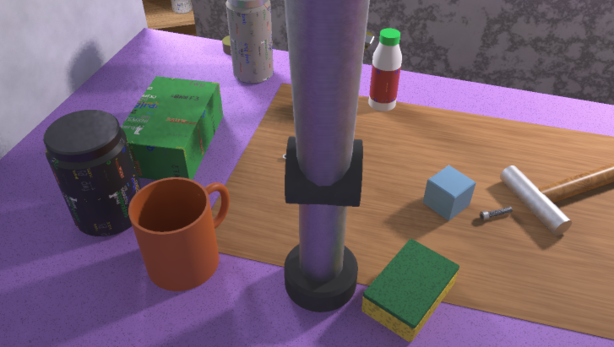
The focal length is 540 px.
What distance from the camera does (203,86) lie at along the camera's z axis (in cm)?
81.2

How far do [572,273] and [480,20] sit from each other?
2.094ft

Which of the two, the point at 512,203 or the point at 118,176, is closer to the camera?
the point at 118,176

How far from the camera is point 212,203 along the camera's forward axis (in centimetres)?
72.1

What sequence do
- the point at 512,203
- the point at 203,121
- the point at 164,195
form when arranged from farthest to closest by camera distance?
the point at 203,121 → the point at 512,203 → the point at 164,195

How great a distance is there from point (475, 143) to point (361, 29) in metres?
0.551

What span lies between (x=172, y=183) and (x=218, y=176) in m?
0.148

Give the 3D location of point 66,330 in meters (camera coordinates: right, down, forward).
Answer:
(-0.256, 0.167, 0.583)

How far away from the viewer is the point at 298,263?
0.603 metres

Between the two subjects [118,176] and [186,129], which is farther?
[186,129]

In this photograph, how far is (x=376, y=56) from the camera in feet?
2.689

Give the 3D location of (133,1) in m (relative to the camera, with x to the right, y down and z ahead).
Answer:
(-0.323, -0.320, 1.018)

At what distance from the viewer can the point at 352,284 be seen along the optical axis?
58.9cm

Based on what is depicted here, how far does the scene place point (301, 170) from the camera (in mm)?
476

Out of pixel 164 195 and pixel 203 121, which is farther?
pixel 203 121

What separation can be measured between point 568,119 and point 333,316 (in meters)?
0.532

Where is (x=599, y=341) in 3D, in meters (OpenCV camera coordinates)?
(0.312, 0.180, 0.571)

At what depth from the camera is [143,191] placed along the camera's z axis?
0.600 metres

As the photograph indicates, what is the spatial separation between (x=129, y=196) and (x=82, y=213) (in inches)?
2.20

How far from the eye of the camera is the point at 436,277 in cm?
59.1

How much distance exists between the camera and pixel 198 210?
63.8 cm

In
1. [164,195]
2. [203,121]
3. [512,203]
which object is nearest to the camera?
[164,195]

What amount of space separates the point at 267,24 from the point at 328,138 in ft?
1.688
